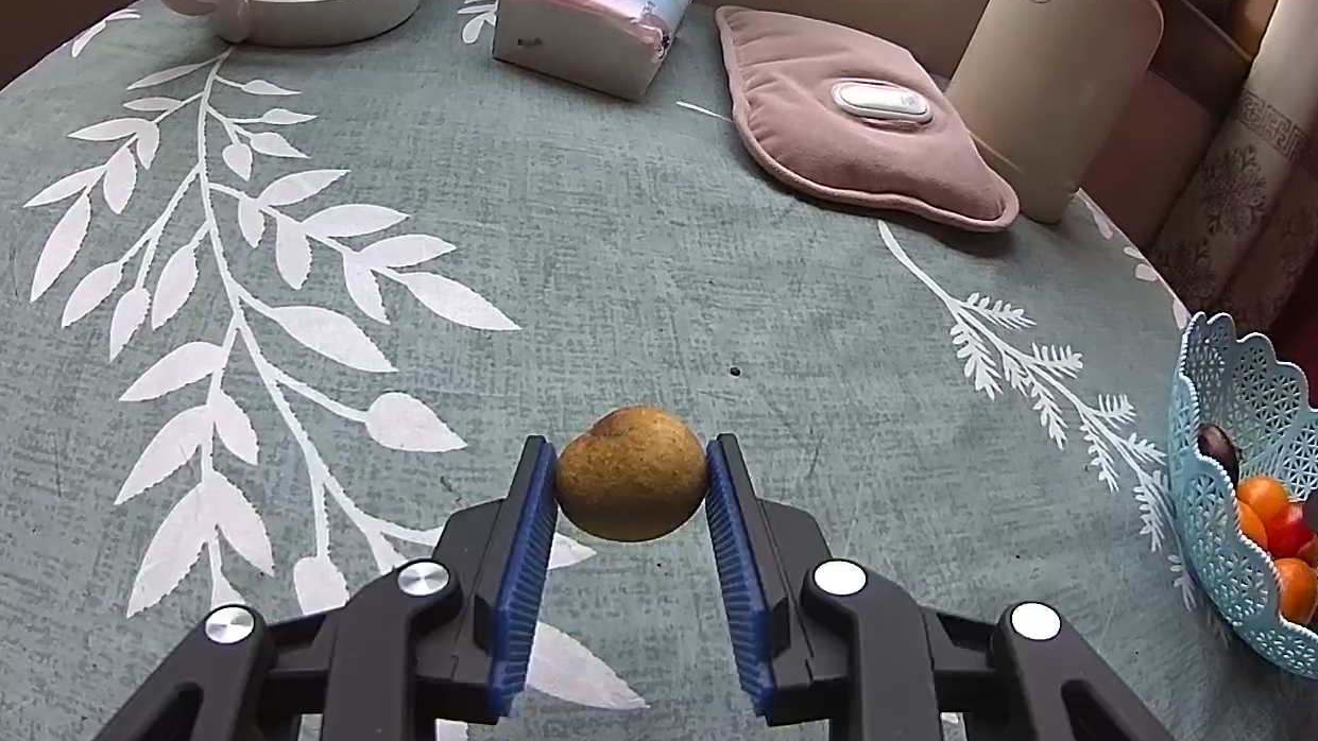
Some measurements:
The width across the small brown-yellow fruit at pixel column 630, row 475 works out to 1 inch.
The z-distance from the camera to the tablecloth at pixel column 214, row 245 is 8 inches.
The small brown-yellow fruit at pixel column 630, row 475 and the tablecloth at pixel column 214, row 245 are 7 inches apart.
